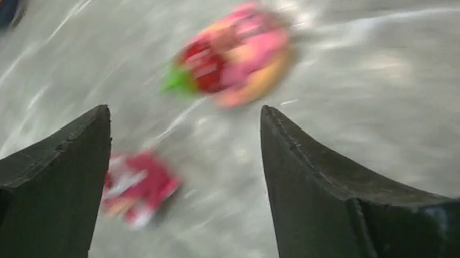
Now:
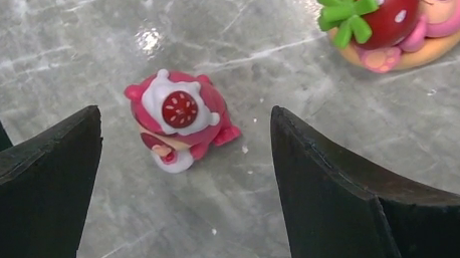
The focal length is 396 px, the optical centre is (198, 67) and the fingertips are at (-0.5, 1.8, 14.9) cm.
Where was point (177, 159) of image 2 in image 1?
[137, 215]
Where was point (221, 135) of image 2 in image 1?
[167, 187]
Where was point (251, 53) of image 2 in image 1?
[170, 123]
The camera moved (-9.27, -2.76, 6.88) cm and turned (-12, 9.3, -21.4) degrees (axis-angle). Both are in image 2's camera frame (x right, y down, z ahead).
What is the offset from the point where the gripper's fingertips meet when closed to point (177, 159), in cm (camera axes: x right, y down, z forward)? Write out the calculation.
Same point in image 1: (137, 215)
Lens distortion: small
Corrected for the turn = (137, 215) rotated by (12, -9.3, 21.4) degrees = (39, 89)
Shift in x = 39 - 177 = -138 px
Pixels from centre = 39 - 198 = -159 px
Depth = (focal length × move right - pixels from centre × move ahead) / shift = (396 × (-9.27) - (-159) × 6.88) / (-138) = (-3670.92 - (-1093.92)) / (-138) = -2577 / (-138) = 18.7 cm
Right of the camera = (x - centre x) × depth / focal length = (177 - 198) × 18.7 / 396 = -1.0 cm
Down from the camera = (y - centre y) × depth / focal length = (159 - 67) × 18.7 / 396 = 4.3 cm
Offset = (right, down, depth) - fingertips = (-1.0, 4.3, 18.7) - (-0.5, 1.8, 14.9) = (-0.5, 2.5, 3.8) cm
Would closing now pinch that exact spot? no
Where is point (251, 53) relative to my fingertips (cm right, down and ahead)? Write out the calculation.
Same point in image 1: (170, 123)
Lens distortion: small
Corrected for the turn = (170, 123) rotated by (12, -9.3, 21.4) degrees = (102, 15)
Shift in x = 102 - 251 = -149 px
Pixels from centre = 102 - 198 = -96 px
Depth = (focal length × move right - pixels from centre × move ahead) / shift = (396 × (-9.27) - (-96) × 6.88) / (-149) = (-3670.92 - (-660.48)) / (-149) = -3010.44 / (-149) = 20.2 cm
Right of the camera = (x - centre x) × depth / focal length = (251 - 198) × 20.2 / 396 = 2.7 cm
Down from the camera = (y - centre y) × depth / focal length = (53 - 67) × 20.2 / 396 = -0.7 cm
Offset = (right, down, depth) - fingertips = (2.7, -0.7, 20.2) - (-0.5, 1.8, 14.9) = (3.2, -2.5, 5.3) cm
Would closing now pinch that exact spot? no
